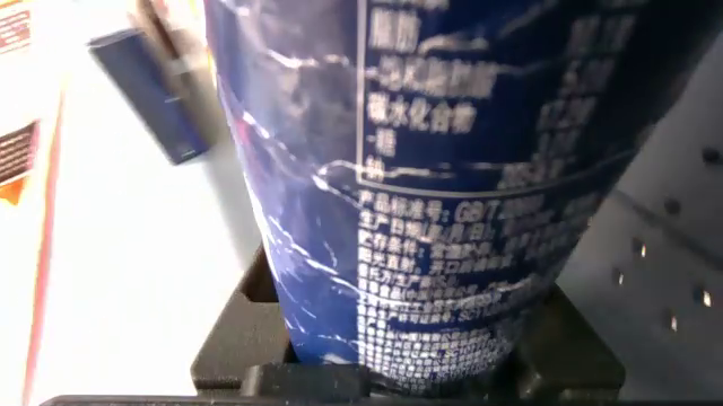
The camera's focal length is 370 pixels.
Let me know the depth of the point at (86,215).
29 cm
which one is more distant the point at (189,274) or the point at (670,234)
the point at (189,274)
Depth of the point at (220,247) from the viewer?
25 cm
What's the z-distance of the point at (90,194) from the camera?
30 cm
how far away is the point at (66,220) from the camera in this shot
29 cm
distance from camera to the point at (58,202)?
30 cm
